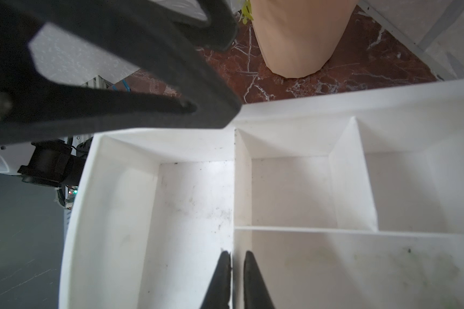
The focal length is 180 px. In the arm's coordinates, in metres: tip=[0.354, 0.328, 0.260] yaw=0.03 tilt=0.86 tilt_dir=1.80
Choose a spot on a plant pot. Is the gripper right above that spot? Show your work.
Plant pot: pixel (299, 23)
Going straight down, the gripper lands at: (267, 239)
Error right in the image ≈ 0.073 m
Error up in the image ≈ 0.285 m
Image right, in the arm's axes = (cos(yaw), sin(yaw)) = (cos(0.03), sin(0.03)) = (1.000, 0.030)
Image up, in the arm's axes = (-sin(yaw), cos(yaw)) = (-0.030, 1.000)
Move = error right × image right + error up × image up = 0.073 × (1.000, 0.030) + 0.285 × (-0.030, 1.000) = (0.064, 0.287) m
Target = tip + move = (0.354, 0.328) + (0.064, 0.287) = (0.418, 0.615) m
Distance to move = √(0.064² + 0.287²) = 0.294 m
Lined up (within 0.02 m)? 0.294 ≥ 0.02, so no
